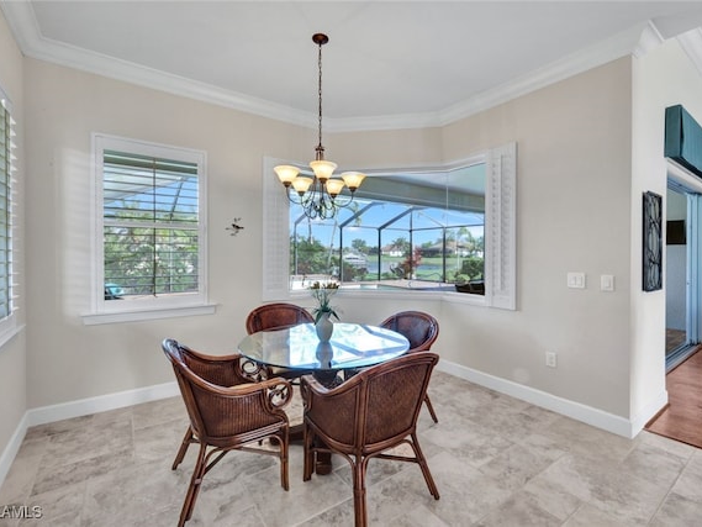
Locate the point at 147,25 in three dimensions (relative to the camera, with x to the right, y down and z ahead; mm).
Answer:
(-1454, -1701, 2519)

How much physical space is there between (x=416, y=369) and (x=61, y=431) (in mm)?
2779

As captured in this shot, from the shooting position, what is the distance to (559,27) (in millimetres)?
2523

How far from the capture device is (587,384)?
2.83 metres

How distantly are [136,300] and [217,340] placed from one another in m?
0.83

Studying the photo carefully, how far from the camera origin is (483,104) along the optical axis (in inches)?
141

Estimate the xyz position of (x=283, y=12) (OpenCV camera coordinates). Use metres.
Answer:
(-0.46, -1.69, 2.38)

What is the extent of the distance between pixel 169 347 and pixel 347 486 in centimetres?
129

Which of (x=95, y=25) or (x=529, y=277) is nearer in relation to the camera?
(x=95, y=25)

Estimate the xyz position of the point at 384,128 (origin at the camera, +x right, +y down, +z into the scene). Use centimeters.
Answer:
(39, -158, 414)

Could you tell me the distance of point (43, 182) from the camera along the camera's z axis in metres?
2.75

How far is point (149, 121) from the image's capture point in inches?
125

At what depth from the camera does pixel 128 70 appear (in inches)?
119

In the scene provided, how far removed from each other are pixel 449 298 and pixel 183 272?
2797 millimetres

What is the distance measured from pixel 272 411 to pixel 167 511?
73 centimetres

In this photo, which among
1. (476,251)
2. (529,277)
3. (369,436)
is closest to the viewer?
(369,436)

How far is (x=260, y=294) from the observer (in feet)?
12.4

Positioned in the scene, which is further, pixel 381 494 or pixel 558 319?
pixel 558 319

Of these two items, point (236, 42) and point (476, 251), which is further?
point (476, 251)

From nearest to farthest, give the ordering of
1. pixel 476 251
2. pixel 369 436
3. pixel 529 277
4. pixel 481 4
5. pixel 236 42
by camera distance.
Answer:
pixel 369 436
pixel 481 4
pixel 236 42
pixel 529 277
pixel 476 251

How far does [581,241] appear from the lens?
286 cm

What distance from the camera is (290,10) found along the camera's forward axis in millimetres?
2355

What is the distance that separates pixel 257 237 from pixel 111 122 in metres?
1.57
